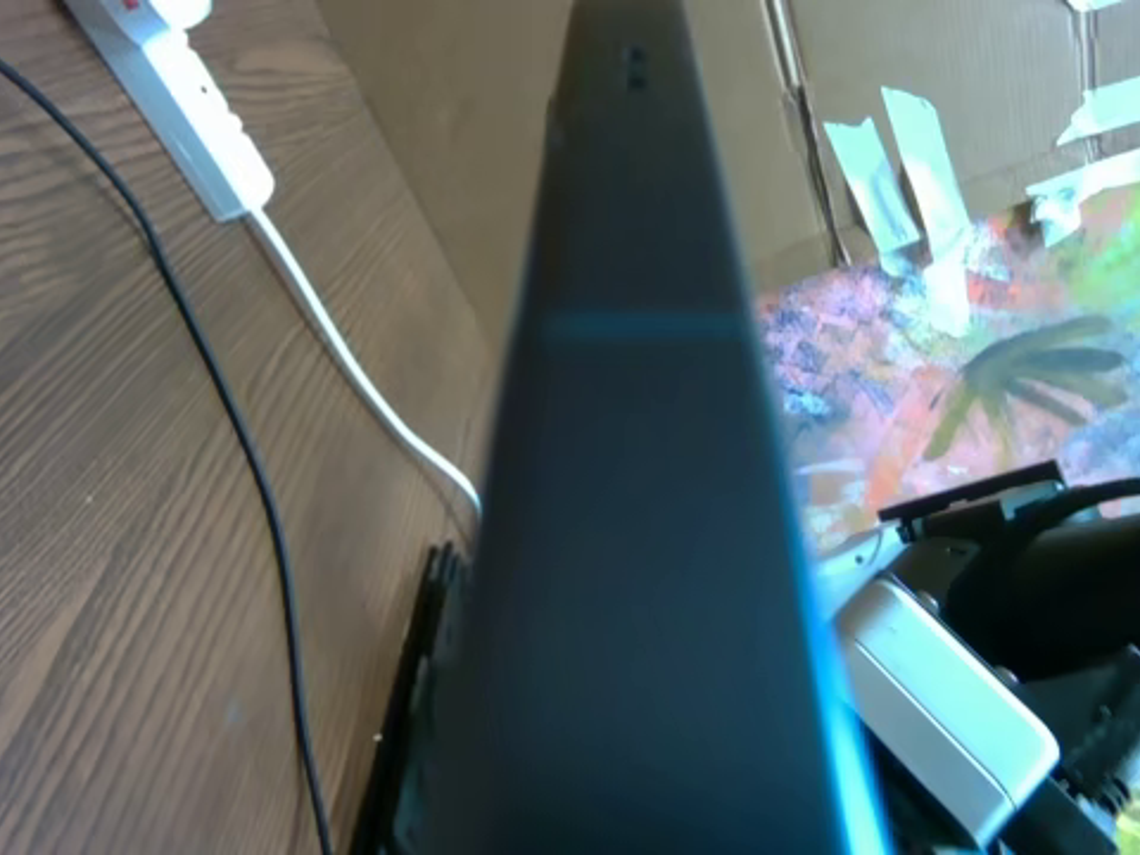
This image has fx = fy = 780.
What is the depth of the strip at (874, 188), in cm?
96.8
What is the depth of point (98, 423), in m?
0.343
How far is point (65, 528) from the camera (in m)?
0.311
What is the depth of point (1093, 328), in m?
1.039
